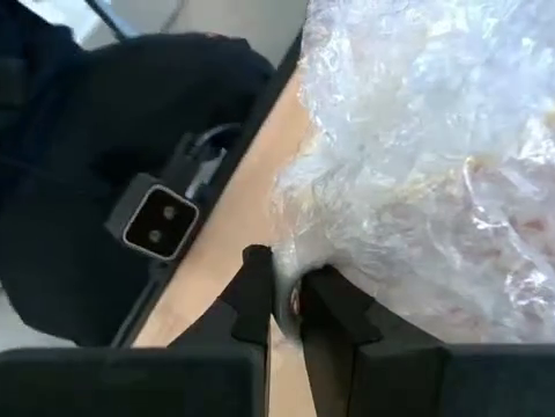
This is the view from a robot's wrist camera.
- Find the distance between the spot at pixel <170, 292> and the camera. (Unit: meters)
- 0.23m.
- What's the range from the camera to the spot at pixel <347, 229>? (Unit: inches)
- 4in.
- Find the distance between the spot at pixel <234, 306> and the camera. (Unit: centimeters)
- 7cm.
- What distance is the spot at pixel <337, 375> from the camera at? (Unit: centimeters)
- 7cm.
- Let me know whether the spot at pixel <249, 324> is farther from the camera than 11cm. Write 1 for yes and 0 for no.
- 0
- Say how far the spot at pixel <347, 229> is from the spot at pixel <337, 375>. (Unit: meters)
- 0.04m.
